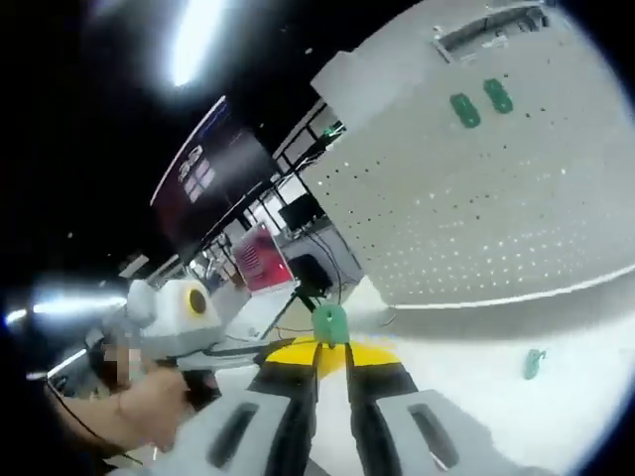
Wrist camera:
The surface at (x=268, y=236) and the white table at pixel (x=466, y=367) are 65 centimeters apart.
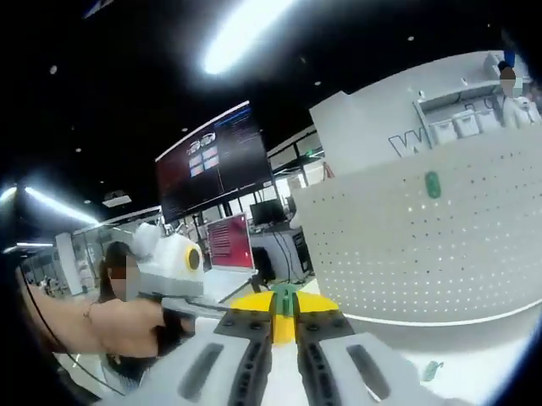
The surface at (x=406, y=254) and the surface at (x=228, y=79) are 252 centimeters apart.
